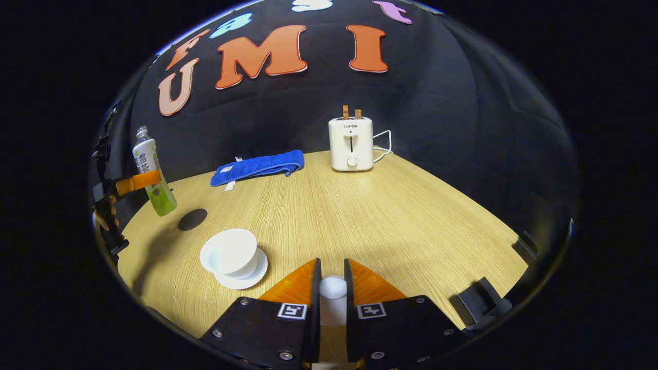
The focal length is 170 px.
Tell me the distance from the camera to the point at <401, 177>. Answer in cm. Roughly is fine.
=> 44 centimetres
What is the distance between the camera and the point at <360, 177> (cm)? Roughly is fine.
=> 46 centimetres
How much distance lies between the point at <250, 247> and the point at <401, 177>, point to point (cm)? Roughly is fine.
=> 42 centimetres
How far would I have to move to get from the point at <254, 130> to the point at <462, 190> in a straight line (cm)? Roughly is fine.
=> 98 centimetres
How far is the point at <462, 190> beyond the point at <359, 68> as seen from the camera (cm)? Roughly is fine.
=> 8 centimetres
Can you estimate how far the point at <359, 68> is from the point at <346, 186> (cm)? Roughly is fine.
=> 58 centimetres
